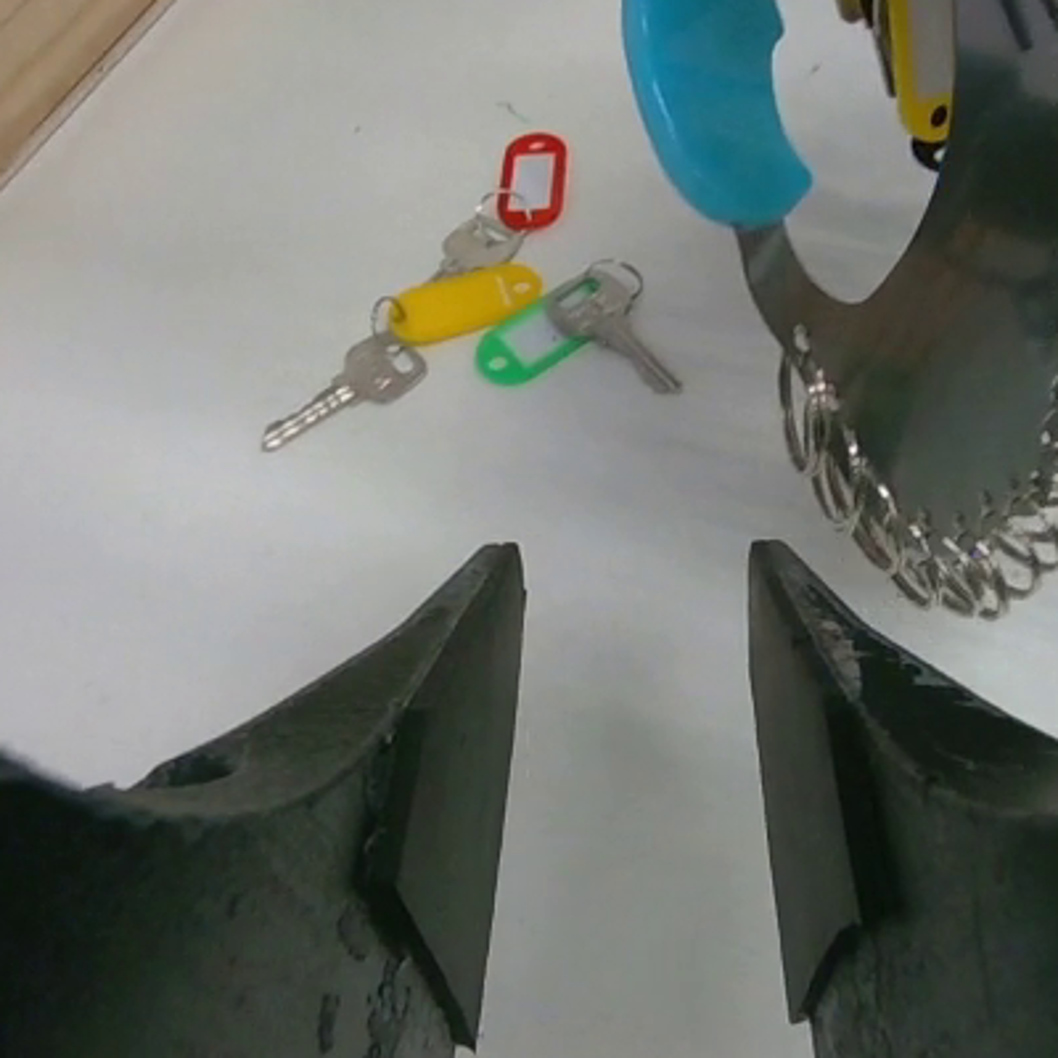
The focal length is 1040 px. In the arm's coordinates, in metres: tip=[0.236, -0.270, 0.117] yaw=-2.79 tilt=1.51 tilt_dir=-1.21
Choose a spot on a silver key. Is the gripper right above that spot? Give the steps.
Silver key: at (382, 366)
Going straight down, the gripper lands at: (703, 785)
Error right in the image ≈ -0.092 m
Error up in the image ≈ 0.127 m
Image right, in the arm's axes = (cos(yaw), sin(yaw)) = (cos(-2.79), sin(-2.79)) = (-0.939, -0.344)
Image up, in the arm's axes = (-sin(yaw), cos(yaw)) = (0.344, -0.939)
Move = error right × image right + error up × image up = -0.092 × (-0.939, -0.344) + 0.127 × (0.344, -0.939) = (0.130, -0.088) m
Target = tip + move = (0.236, -0.270) + (0.130, -0.088) = (0.366, -0.358) m
Distance to move = √(0.130² + (-0.088)²) = 0.157 m
Lined up (within 0.02 m)? 0.157 ≥ 0.02, so no
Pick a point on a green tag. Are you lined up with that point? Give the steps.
Green tag: at (511, 353)
Going straight down, the gripper lands at: (703, 785)
Error right in the image ≈ -0.052 m
Error up in the image ≈ 0.129 m
Image right, in the arm's axes = (cos(yaw), sin(yaw)) = (cos(-2.79), sin(-2.79)) = (-0.939, -0.344)
Image up, in the arm's axes = (-sin(yaw), cos(yaw)) = (0.344, -0.939)
Move = error right × image right + error up × image up = -0.052 × (-0.939, -0.344) + 0.129 × (0.344, -0.939) = (0.093, -0.103) m
Target = tip + move = (0.236, -0.270) + (0.093, -0.103) = (0.329, -0.373) m
Distance to move = √(0.093² + (-0.103)²) = 0.139 m
Lined up (within 0.02 m)? 0.139 ≥ 0.02, so no
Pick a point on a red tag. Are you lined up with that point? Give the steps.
Red tag: at (535, 160)
Going straight down, the gripper lands at: (703, 785)
Error right in the image ≈ -0.049 m
Error up in the image ≈ 0.215 m
Image right, in the arm's axes = (cos(yaw), sin(yaw)) = (cos(-2.79), sin(-2.79)) = (-0.939, -0.344)
Image up, in the arm's axes = (-sin(yaw), cos(yaw)) = (0.344, -0.939)
Move = error right × image right + error up × image up = -0.049 × (-0.939, -0.344) + 0.215 × (0.344, -0.939) = (0.120, -0.185) m
Target = tip + move = (0.236, -0.270) + (0.120, -0.185) = (0.356, -0.455) m
Distance to move = √(0.120² + (-0.185)²) = 0.221 m
Lined up (within 0.02 m)? 0.221 ≥ 0.02, so no
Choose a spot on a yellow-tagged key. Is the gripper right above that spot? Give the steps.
Yellow-tagged key: at (477, 300)
Going straight down, the gripper lands at: (703, 785)
Error right in the image ≈ -0.064 m
Error up in the image ≈ 0.149 m
Image right, in the arm's axes = (cos(yaw), sin(yaw)) = (cos(-2.79), sin(-2.79)) = (-0.939, -0.344)
Image up, in the arm's axes = (-sin(yaw), cos(yaw)) = (0.344, -0.939)
Move = error right × image right + error up × image up = -0.064 × (-0.939, -0.344) + 0.149 × (0.344, -0.939) = (0.111, -0.118) m
Target = tip + move = (0.236, -0.270) + (0.111, -0.118) = (0.347, -0.388) m
Distance to move = √(0.111² + (-0.118)²) = 0.162 m
Lined up (within 0.02 m)? 0.162 ≥ 0.02, so no
